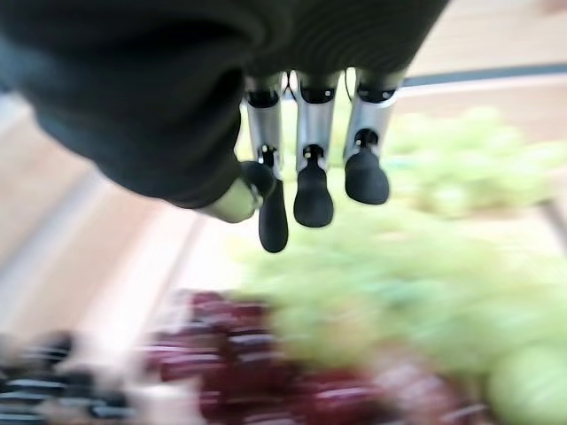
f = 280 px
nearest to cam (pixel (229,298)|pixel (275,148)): Pixel (275,148)
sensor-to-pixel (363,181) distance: 118 mm
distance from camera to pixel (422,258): 174 mm
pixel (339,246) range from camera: 193 mm
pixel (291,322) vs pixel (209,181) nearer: Pixel (209,181)
